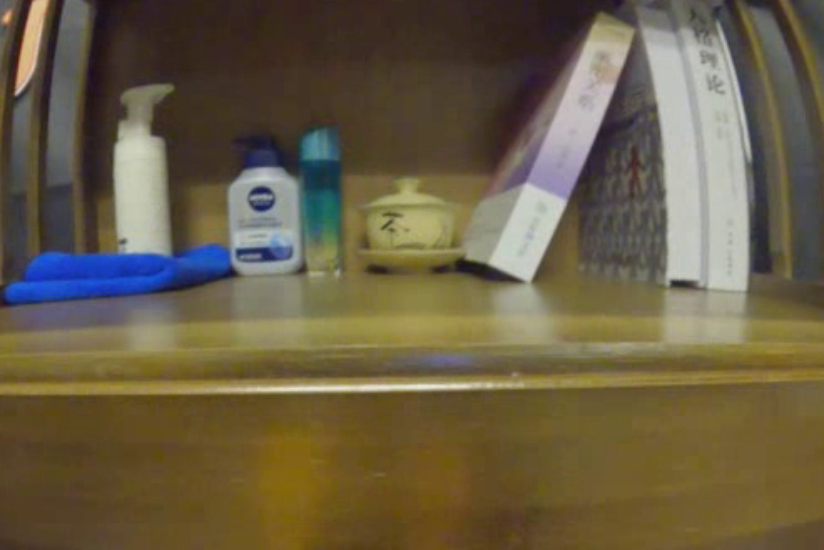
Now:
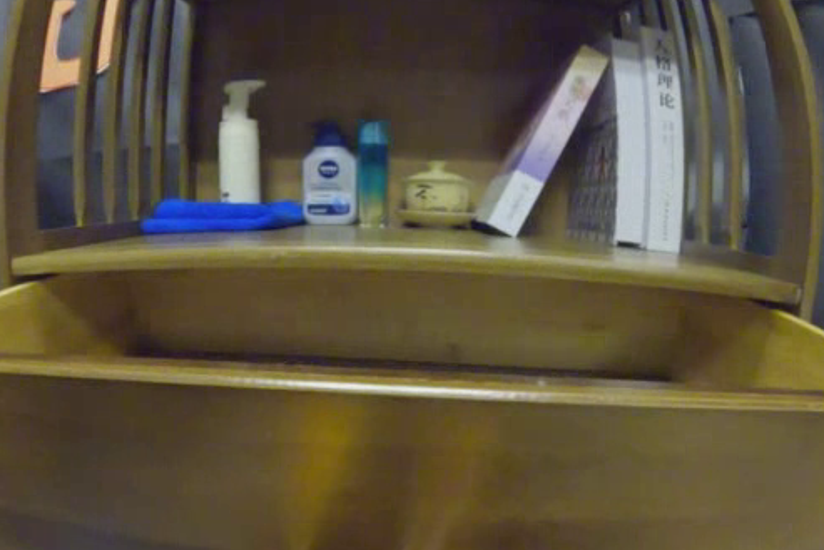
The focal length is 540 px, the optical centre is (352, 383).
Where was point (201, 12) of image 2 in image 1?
[102, 12]
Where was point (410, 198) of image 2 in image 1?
[374, 232]
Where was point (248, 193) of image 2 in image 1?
[154, 237]
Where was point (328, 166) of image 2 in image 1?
[261, 194]
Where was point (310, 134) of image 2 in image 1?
[235, 153]
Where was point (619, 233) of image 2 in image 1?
[672, 268]
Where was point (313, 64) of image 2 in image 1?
[241, 67]
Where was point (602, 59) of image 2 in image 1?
[627, 29]
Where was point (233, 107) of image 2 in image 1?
[131, 122]
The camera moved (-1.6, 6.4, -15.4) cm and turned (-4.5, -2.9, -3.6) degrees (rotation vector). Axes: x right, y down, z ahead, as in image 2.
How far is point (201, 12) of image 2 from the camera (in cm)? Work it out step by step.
Match in image 1: (102, 12)
Lens distortion: too large to triangulate
Estimated depth ≈ 49.8 cm
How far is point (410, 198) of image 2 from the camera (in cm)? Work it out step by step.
Match in image 1: (374, 232)
Lens distortion: too large to triangulate
Estimated depth ≈ 53.3 cm
